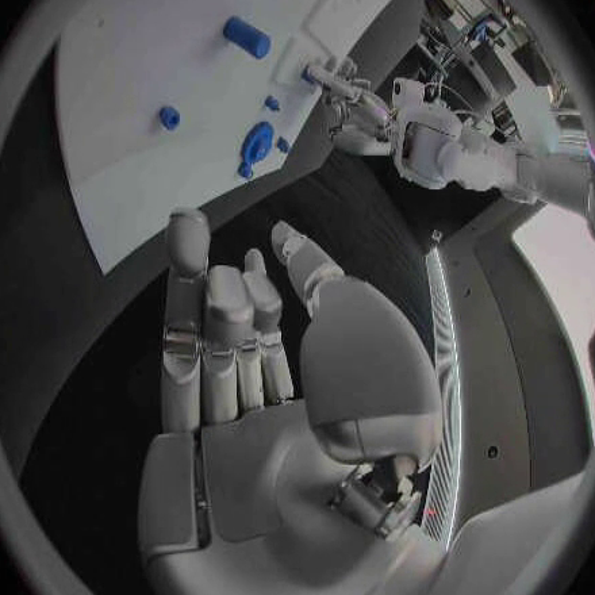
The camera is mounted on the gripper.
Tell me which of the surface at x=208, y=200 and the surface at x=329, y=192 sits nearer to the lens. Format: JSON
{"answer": "surface at x=208, y=200"}
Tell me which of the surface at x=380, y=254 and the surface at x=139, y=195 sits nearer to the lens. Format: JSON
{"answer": "surface at x=139, y=195"}
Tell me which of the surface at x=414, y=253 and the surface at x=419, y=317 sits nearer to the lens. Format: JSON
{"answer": "surface at x=419, y=317"}
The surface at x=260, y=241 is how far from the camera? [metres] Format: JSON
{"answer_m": 0.75}
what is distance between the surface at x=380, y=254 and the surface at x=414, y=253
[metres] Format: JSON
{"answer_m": 0.90}
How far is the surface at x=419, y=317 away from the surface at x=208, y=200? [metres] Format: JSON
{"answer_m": 1.63}
